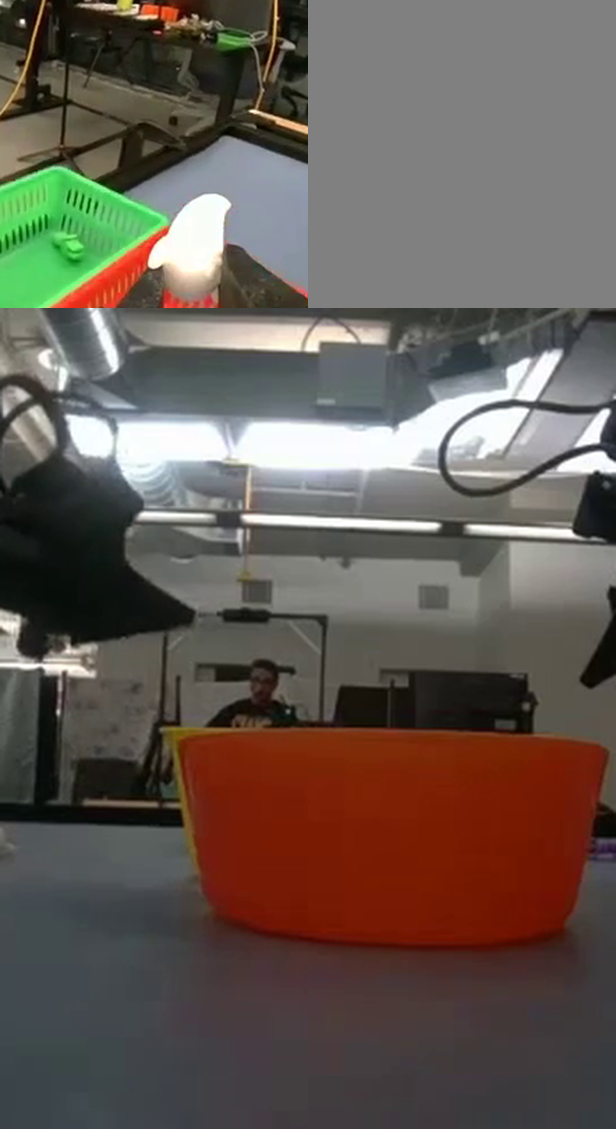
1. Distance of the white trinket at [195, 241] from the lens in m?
0.11 meters
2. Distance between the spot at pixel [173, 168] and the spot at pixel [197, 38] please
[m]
1.68 meters
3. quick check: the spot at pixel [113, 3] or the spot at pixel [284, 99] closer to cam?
The spot at pixel [113, 3]
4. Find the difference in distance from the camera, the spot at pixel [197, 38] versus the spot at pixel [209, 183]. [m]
1.60 meters
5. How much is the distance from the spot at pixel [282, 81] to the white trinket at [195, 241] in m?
3.45 meters
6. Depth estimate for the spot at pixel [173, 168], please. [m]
0.54 meters
